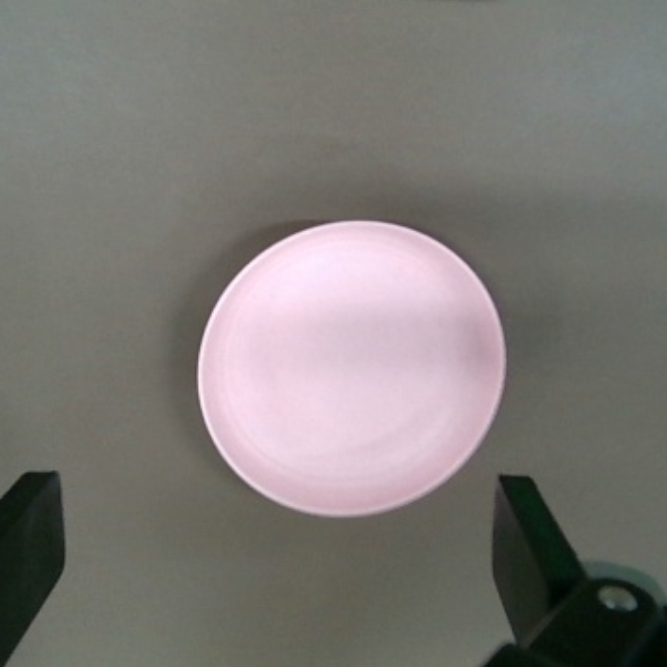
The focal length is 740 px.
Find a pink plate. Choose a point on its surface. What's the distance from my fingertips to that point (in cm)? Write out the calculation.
Where the fingertips would meet: pixel (277, 519), depth ≈ 16.4 cm
Pink plate: pixel (352, 352), depth ≈ 48.6 cm
Ahead = object depth - fingertip depth = 48.6 - 16.4 = 32.2 cm
Right of the fingertips ≈ 3.0 cm
Down from the fingertips ≈ 1.1 cm
Distance = sqrt(ahead^2 + right^2 + down^2) = sqrt(32.2^2 + 3.0^2 + 1.1^2) = 32.4 cm
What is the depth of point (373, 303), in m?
0.481
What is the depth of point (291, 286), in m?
0.470
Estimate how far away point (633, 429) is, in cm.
53.2
